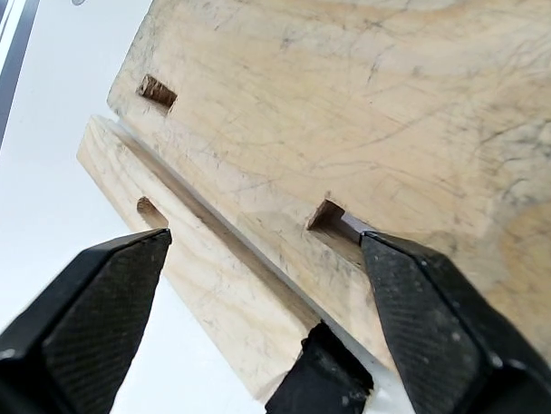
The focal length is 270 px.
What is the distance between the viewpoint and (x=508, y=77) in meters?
0.089

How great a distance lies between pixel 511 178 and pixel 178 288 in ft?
0.471

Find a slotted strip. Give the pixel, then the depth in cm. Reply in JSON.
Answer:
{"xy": [209, 293], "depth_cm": 13.2}

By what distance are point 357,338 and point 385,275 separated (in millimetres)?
28

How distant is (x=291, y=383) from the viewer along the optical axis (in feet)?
0.345

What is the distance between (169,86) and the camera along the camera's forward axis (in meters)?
0.155

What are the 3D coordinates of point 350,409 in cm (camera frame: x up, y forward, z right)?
(-7.4, 9.7, 2.8)

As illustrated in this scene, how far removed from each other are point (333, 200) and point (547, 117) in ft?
0.219

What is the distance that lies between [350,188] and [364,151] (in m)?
0.014

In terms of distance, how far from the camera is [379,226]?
0.094 meters

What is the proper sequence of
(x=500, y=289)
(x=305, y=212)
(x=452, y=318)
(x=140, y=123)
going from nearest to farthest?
(x=452, y=318) < (x=500, y=289) < (x=305, y=212) < (x=140, y=123)

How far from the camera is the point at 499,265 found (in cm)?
7.8

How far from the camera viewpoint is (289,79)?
11.8 centimetres

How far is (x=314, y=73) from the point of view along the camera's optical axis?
11.2 cm

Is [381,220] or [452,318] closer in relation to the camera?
[452,318]

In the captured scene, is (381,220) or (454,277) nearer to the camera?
(454,277)

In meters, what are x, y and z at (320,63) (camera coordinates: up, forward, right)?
(0.056, 0.112, 0.018)

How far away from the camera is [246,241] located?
13.9 cm
